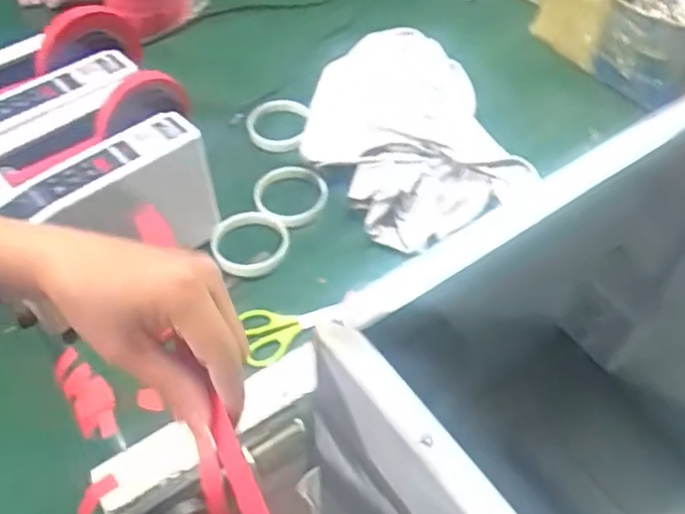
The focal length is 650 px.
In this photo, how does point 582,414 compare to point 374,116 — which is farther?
point 374,116

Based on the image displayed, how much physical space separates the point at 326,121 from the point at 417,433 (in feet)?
1.944

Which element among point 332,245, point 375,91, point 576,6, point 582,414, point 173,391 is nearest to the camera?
point 173,391

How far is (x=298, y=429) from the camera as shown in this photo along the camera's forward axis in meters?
0.608

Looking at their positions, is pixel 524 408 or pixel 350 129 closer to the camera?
pixel 524 408

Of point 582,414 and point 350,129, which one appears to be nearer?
point 582,414

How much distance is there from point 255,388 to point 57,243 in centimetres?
34.1

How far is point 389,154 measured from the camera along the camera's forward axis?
765 millimetres

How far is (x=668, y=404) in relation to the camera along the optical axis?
55.2 centimetres

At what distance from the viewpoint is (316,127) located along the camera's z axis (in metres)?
0.814

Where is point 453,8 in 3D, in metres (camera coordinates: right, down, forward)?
(0.187, -0.417, 1.086)

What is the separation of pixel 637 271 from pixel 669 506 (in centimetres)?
20.4

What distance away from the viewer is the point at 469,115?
33.53 inches

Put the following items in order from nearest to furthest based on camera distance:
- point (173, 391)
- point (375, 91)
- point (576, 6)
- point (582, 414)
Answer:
point (173, 391)
point (582, 414)
point (375, 91)
point (576, 6)

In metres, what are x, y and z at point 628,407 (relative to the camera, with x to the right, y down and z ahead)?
(0.254, 0.134, 0.576)

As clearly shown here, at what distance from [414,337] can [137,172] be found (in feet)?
1.003

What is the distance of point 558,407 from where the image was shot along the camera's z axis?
60.3cm

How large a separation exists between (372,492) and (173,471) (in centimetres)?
26.5

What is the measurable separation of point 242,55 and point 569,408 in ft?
2.331

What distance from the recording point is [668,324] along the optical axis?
518mm

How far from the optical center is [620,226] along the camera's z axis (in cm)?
50.2

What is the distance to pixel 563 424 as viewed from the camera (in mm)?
599

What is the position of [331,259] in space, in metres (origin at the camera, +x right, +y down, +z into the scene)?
(-0.012, 0.003, 0.721)
